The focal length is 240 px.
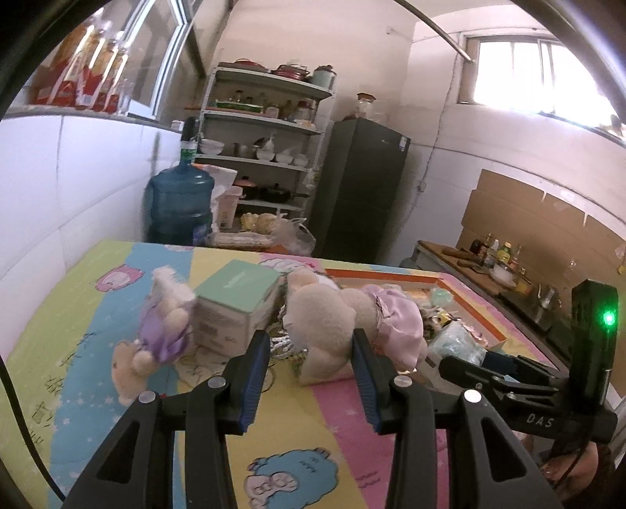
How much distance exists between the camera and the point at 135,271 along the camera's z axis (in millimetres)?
310

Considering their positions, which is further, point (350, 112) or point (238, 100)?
point (350, 112)

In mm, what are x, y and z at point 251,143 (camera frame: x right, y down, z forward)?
(-525, -1160, 1864)

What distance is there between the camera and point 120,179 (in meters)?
0.461

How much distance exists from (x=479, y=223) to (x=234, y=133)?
6.878 feet

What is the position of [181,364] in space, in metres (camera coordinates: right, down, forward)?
(-0.128, 0.089, 0.201)

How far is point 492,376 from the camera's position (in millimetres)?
118

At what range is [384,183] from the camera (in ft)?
6.249

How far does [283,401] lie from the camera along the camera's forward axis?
20.0cm

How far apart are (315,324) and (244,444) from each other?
0.130m

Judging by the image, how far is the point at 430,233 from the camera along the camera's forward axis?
1841 mm

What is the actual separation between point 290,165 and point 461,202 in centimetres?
139.8

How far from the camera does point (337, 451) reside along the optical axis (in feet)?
0.531

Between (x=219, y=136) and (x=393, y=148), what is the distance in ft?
4.940

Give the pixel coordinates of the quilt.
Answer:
(179, 466)

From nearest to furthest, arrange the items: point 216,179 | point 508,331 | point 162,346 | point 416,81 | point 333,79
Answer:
1. point 162,346
2. point 508,331
3. point 216,179
4. point 333,79
5. point 416,81

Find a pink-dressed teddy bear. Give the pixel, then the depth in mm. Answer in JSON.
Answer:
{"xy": [344, 319], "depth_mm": 117}

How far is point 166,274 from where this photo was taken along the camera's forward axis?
19.4 centimetres

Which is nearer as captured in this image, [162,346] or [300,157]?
[162,346]
